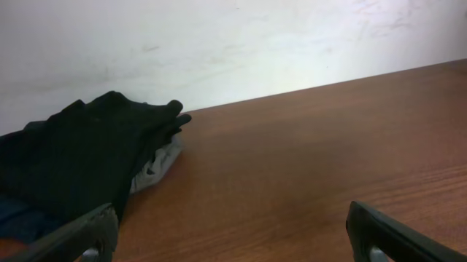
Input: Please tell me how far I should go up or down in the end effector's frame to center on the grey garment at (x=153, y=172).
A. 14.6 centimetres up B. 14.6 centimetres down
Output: B. 14.6 centimetres down
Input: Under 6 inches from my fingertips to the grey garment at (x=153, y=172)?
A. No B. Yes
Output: A. No
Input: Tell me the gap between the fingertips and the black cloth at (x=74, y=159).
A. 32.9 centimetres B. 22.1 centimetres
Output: A. 32.9 centimetres
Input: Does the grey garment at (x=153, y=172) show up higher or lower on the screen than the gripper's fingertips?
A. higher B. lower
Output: A. higher
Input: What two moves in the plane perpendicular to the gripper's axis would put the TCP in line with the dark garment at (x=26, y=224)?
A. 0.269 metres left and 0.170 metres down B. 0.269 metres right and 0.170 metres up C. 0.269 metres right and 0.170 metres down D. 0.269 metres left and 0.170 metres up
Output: A. 0.269 metres left and 0.170 metres down
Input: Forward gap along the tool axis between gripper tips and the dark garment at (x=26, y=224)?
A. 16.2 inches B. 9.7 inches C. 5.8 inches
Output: C. 5.8 inches
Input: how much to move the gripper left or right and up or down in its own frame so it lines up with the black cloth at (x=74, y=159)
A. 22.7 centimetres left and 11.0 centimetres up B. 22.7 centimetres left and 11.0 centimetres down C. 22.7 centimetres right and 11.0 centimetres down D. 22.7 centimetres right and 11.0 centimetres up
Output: B. 22.7 centimetres left and 11.0 centimetres down
